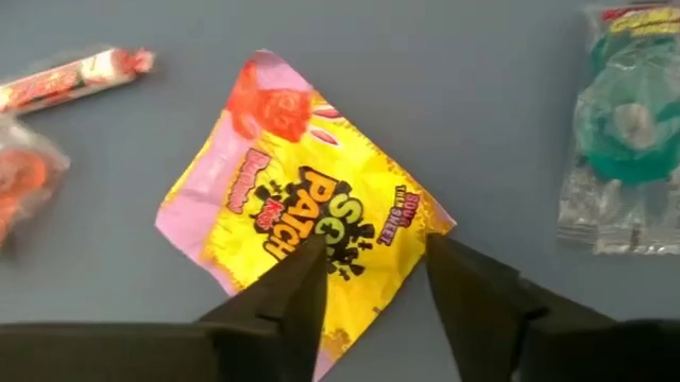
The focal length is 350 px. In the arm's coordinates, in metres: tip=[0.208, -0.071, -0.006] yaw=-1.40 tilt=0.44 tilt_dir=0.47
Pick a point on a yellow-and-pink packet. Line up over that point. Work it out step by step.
Yellow-and-pink packet: pixel (309, 202)
Spot straight below the gripper: (374, 254)
Error right in the picture ≈ -0.018 m
Error up in the picture ≈ 0.016 m
Picture right, in the arm's axes = (cos(yaw), sin(yaw)) = (cos(-1.40), sin(-1.40)) = (0.170, -0.985)
Picture up, in the arm's axes = (-sin(yaw), cos(yaw)) = (0.985, 0.170)
Move = error right × picture right + error up × picture up = -0.018 × (0.170, -0.985) + 0.016 × (0.985, 0.170) = (0.013, 0.020) m
Goal = tip + move = (0.208, -0.071) + (0.013, 0.020) = (0.221, -0.051) m
Distance to move = √(0.013² + 0.020²) = 0.024 m
Lined up already (within 0.02 m)? 0.024 ≥ 0.02, so no
